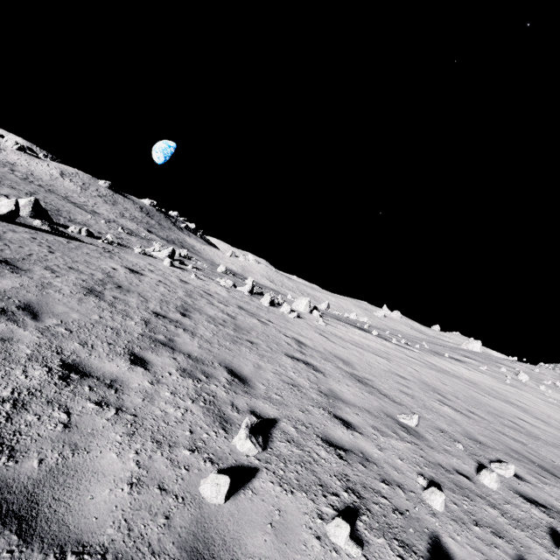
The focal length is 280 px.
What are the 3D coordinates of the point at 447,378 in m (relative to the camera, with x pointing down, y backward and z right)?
(5.03, -14.30, 8.56)

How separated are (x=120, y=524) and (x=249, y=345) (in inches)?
242

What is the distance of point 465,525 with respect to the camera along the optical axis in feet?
12.6

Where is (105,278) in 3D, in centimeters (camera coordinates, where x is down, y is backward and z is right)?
(-5, -988, -616)

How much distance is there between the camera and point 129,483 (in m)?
2.61

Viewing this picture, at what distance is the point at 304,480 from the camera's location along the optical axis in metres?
3.53

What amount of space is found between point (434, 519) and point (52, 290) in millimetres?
8625

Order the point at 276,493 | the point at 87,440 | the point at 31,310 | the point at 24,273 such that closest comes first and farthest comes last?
the point at 87,440
the point at 276,493
the point at 31,310
the point at 24,273

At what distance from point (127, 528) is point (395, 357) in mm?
15007

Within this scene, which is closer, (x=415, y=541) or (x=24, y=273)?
(x=415, y=541)

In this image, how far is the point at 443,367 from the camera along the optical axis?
1711cm

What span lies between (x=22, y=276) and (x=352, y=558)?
28.3 ft

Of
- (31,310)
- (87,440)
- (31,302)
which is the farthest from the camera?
(31,302)

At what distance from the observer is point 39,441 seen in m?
2.69

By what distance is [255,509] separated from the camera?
2846mm

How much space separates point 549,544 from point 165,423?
5873 millimetres

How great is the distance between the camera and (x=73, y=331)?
5.13 metres

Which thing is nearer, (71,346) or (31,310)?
(71,346)

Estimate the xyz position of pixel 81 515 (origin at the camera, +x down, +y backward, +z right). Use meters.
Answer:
(1.85, -2.20, -1.56)

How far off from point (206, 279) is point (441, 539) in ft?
64.9

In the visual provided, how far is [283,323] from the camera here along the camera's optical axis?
13.9 metres

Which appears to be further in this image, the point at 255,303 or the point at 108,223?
the point at 108,223

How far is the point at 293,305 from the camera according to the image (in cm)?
2133
